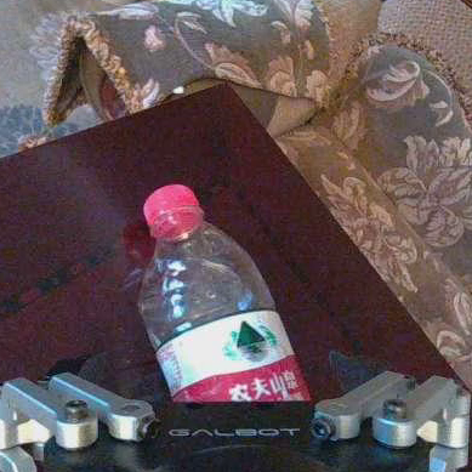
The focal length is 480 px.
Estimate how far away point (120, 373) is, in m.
0.244
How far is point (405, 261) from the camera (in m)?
1.119
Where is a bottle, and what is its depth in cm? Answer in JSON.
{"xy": [215, 329], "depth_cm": 22.1}
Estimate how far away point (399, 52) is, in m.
1.113
